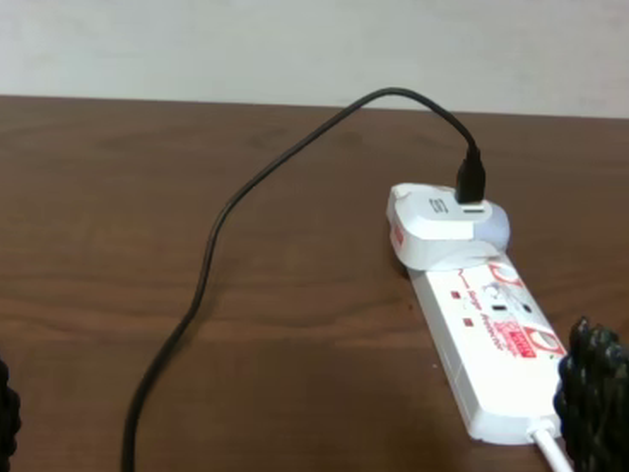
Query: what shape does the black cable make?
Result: it rises in a long curve and bends over at the top like an arch.
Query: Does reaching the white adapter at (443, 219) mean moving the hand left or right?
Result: right
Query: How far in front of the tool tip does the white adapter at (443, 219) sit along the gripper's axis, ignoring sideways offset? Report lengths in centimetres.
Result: around 22.5 cm
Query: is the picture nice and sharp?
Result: not really, it's a bit soft and the small print is hard to read.
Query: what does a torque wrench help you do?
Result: it lets you tighten a bolt or nut to a set torque so it's not too loose or too tight.
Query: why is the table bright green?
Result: it isn't, it's brown
